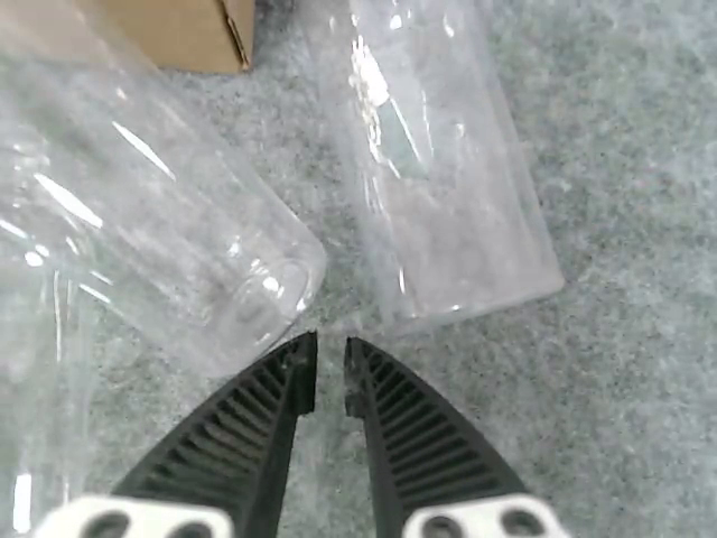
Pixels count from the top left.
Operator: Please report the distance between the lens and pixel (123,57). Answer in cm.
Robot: about 17.0 cm
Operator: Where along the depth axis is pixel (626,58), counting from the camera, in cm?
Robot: about 17.1 cm
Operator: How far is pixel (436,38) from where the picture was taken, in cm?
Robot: about 17.1 cm
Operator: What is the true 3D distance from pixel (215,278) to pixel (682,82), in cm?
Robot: about 16.8 cm
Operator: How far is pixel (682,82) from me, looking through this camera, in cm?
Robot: about 17.0 cm
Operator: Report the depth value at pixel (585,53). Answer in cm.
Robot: about 17.1 cm
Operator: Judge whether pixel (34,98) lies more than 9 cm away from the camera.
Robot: yes
